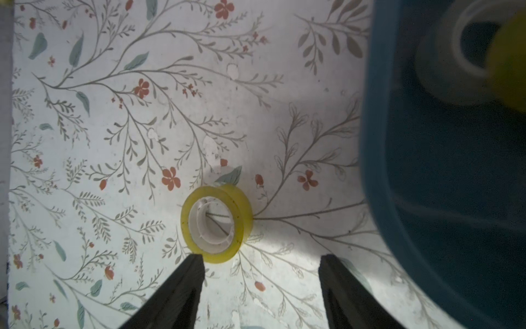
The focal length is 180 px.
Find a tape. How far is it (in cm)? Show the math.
Position in the image: (214, 234)
Edges: (181, 228), (252, 220)
Size in the image = sqrt((252 - 181)**2 + (228 - 220)**2) = 71 px
Actual size ~ 5.1 cm
Distance from the camera = focal length * actual size / size in the image = 180 * 5.1 / 71 = 12.9 cm
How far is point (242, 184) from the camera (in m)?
0.14
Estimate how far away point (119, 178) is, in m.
0.17
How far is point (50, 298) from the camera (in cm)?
20.7
